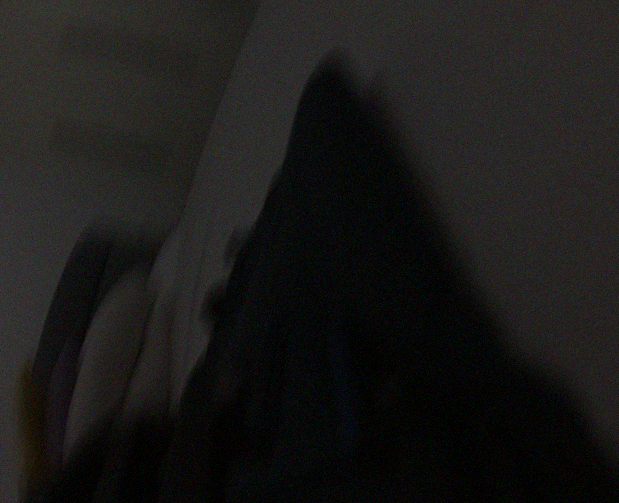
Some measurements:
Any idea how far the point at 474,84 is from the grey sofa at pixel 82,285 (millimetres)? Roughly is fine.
2021

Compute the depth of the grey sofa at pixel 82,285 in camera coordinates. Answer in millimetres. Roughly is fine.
1589

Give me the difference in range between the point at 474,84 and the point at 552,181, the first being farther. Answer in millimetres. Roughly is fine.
25

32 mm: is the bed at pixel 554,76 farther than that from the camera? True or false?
true

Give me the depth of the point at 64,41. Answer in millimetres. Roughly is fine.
1414

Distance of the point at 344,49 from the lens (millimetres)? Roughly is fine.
187

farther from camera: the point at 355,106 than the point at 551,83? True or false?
true

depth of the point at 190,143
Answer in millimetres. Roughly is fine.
2201

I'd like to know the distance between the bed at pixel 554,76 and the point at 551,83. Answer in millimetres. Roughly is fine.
2

